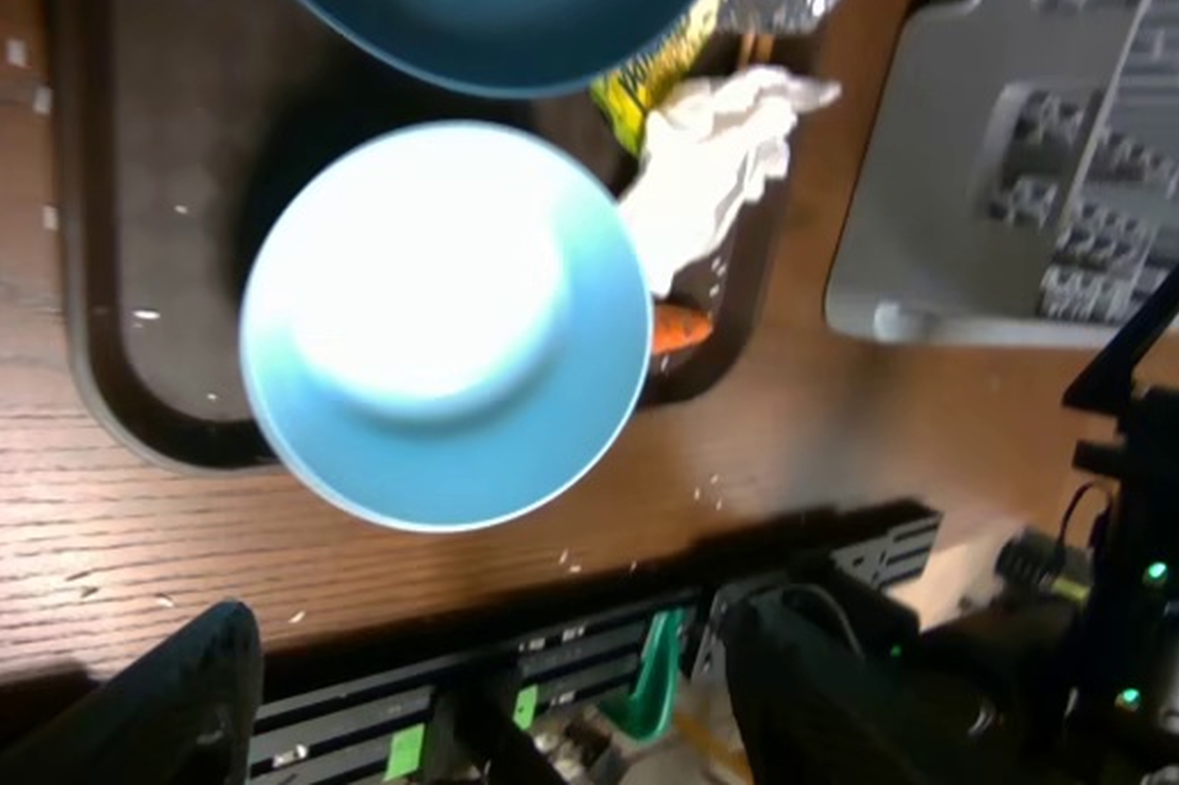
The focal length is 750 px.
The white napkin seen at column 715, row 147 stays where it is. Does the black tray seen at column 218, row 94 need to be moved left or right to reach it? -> right
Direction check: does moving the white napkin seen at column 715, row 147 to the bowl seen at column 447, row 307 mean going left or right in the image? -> left
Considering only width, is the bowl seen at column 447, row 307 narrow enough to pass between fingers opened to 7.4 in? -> Yes
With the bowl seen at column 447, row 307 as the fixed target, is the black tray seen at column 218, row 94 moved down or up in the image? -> down
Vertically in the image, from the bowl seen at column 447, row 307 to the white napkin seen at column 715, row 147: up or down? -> up
